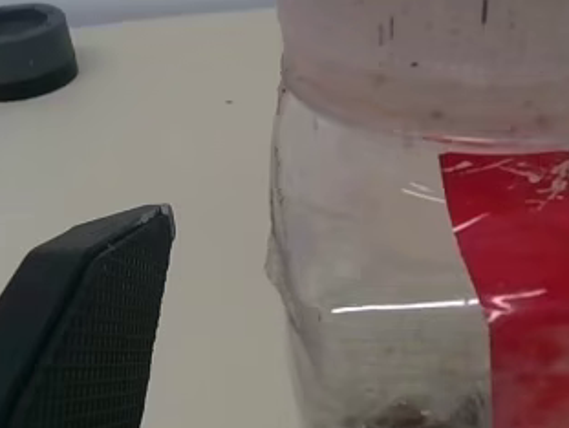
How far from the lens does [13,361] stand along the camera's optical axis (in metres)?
0.065

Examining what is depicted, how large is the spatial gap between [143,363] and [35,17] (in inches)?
15.45

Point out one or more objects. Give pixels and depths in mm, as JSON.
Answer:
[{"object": "red label strip", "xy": [549, 344], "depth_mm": 70}]

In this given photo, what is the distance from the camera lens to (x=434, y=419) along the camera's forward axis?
0.252 ft

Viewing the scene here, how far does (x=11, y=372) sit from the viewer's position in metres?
0.064

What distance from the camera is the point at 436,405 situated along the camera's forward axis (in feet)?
0.250

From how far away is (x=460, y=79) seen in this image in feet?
0.202

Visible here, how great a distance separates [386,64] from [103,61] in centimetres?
39.9

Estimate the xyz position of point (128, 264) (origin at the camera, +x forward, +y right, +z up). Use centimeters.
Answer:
(8.7, -1.8, -0.6)

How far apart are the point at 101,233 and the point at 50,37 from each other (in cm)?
35.0

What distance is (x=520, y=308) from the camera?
0.070 m

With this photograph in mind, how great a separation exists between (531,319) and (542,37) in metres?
0.027

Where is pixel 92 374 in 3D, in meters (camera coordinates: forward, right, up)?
(0.075, -0.019, -0.016)

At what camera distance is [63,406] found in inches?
2.72

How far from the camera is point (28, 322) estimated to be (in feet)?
0.227
